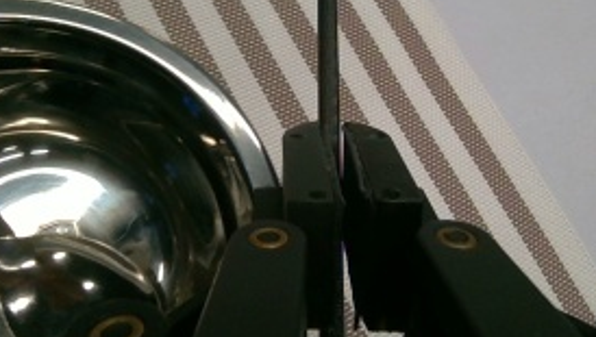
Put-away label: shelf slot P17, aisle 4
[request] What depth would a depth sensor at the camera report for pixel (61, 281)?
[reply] 0.13m
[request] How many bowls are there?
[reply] There is one bowl in view.
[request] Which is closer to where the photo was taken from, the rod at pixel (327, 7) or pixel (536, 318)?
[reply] pixel (536, 318)
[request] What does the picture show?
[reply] A black gripper holds a thin dark upright object beside a shiny metal bowl, with a brown and off-white striped mat on a pale surface.
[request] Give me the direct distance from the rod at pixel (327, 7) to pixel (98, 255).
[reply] 0.09m
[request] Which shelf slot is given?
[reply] Slot P17
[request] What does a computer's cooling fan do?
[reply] It moves air to carry heat away from the parts inside.
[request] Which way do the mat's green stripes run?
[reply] The stripes are brown rather than green, and they run diagonally.
